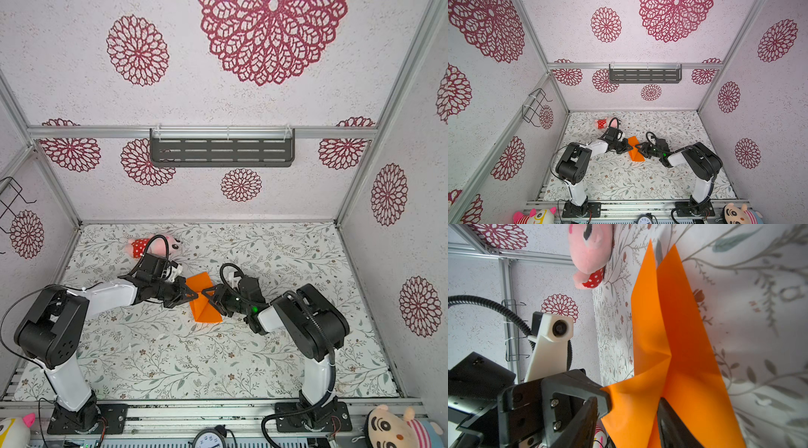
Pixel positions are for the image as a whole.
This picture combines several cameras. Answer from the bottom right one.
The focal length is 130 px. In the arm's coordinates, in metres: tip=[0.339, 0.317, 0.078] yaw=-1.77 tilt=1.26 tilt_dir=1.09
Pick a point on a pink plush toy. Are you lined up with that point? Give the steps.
Pink plush toy: pixel (590, 249)
Spot straight below the gripper: (687, 388)
Gap right in the picture: about -0.186 m
Gap up in the picture: about 0.165 m
Picture right, in the arm's axes = (cos(yaw), sin(yaw)) = (cos(-1.77), sin(-1.77)) = (-0.198, -0.980)
Picture up, in the arm's axes = (-sin(yaw), cos(yaw)) = (0.980, -0.198)
Move = gap right * picture right + gap up * picture up = -0.186 * (-0.198, -0.980) + 0.165 * (0.980, -0.198) = (0.199, 0.150) m
Target = tip + move = (0.339, 0.317) + (0.199, 0.150) = (0.538, 0.467) m
Length of the move = sqrt(0.199^2 + 0.150^2) = 0.249 m
Lined up (within 0.02 m)? 0.249 >= 0.02, so no
